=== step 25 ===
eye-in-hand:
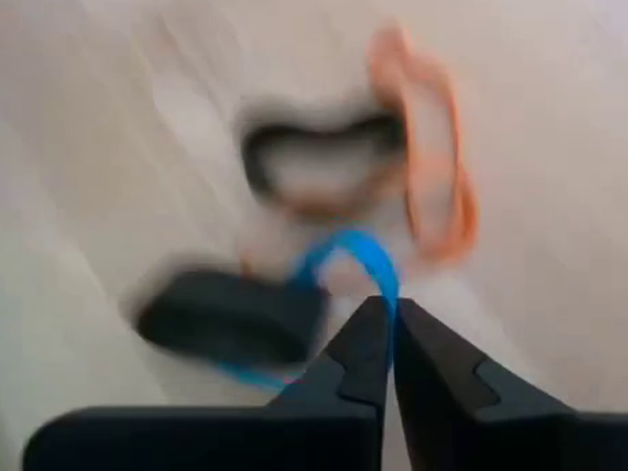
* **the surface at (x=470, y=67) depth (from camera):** 6 inches
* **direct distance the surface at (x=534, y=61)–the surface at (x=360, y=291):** 4 inches
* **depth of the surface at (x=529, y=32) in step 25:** 6 inches
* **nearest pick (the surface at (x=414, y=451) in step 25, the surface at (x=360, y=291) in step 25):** The surface at (x=414, y=451) in step 25
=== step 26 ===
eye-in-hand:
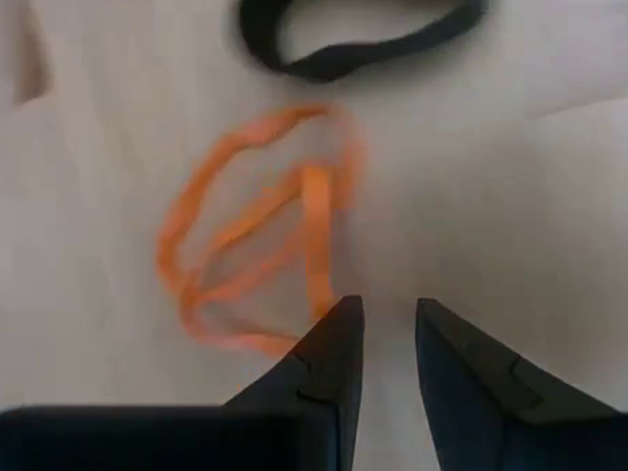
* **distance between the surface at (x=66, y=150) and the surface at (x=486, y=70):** 5 inches
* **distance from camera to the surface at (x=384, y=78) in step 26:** 4 inches
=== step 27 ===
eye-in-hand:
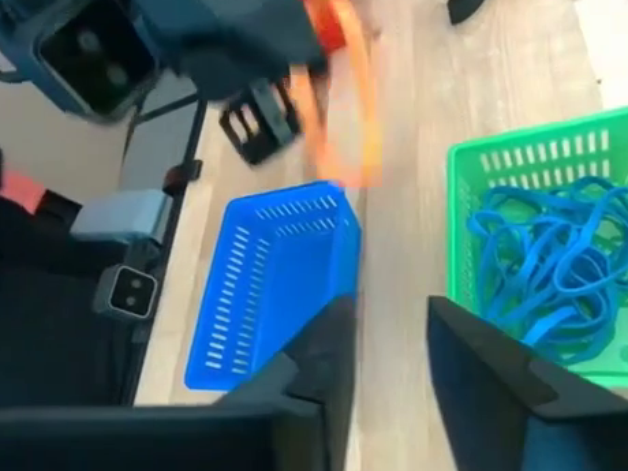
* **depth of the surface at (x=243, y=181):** 19 inches
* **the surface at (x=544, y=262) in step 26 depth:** 4 inches
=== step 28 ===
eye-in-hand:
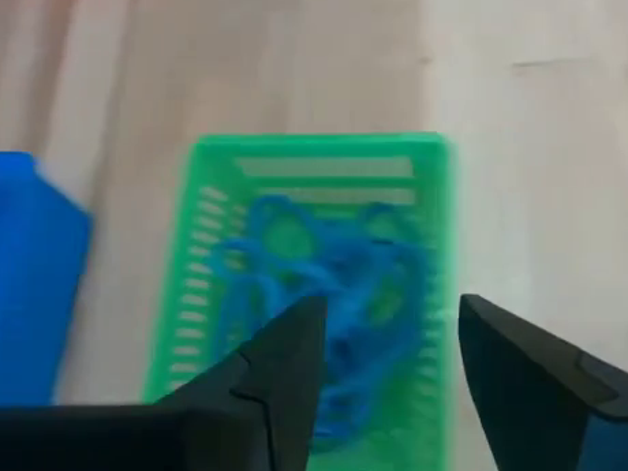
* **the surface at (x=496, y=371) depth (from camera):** 3 inches
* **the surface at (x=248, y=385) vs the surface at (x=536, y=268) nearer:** The surface at (x=248, y=385)
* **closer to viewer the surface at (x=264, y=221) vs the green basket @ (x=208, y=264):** The green basket @ (x=208, y=264)
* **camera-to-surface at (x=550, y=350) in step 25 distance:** 5 inches
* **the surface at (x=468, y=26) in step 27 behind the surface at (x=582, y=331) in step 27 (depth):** 7 inches
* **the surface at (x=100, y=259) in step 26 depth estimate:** 6 inches
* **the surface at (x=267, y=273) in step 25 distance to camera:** 6 inches
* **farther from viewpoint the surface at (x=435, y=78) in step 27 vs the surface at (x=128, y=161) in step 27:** The surface at (x=128, y=161) in step 27
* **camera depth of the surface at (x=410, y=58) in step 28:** 10 inches
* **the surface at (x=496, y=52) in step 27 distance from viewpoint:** 15 inches
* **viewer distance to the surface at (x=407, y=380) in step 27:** 11 inches
